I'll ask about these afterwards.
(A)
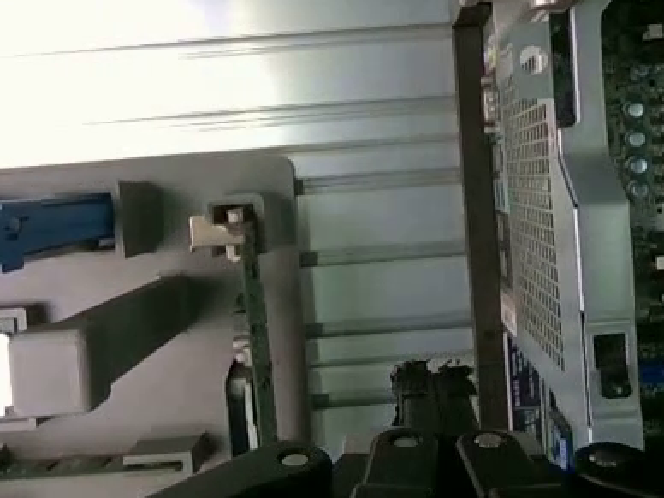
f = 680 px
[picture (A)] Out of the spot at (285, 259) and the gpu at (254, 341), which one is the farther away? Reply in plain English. The more distant is the spot at (285, 259).
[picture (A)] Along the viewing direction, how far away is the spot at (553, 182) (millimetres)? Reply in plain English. Its depth is about 216 mm.
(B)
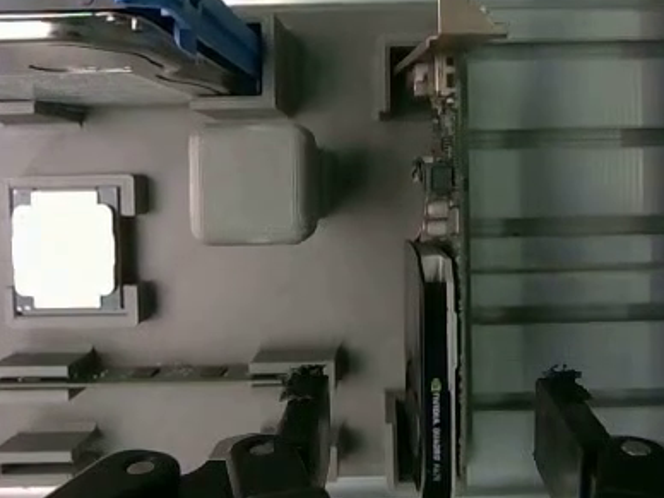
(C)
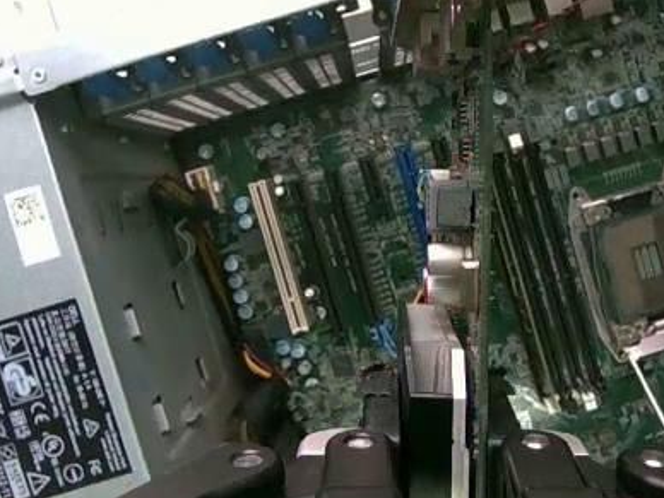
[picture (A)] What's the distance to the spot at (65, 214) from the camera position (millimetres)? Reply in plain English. I'd say 293 mm.
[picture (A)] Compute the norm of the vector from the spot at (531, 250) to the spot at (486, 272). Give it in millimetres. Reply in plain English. Around 85 mm.
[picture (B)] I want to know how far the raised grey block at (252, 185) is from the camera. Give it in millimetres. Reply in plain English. That's 159 mm.
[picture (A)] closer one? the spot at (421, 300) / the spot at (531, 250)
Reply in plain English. The closer one is the spot at (531, 250).
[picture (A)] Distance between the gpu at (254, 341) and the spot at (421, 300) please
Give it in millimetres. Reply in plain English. About 109 mm apart.
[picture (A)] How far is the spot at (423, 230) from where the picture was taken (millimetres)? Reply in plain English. I'd say 364 mm.
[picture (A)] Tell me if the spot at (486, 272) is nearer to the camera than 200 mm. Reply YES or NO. NO
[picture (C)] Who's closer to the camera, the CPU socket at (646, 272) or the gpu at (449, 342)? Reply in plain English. The gpu is closest.
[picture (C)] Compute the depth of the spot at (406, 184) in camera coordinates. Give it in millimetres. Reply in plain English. The spot at (406, 184) sits about 365 mm away.
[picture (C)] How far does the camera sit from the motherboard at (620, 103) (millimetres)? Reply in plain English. The camera is 352 mm from the motherboard at (620, 103).
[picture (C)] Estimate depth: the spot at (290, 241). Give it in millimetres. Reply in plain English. Roughly 380 mm from the viewpoint.
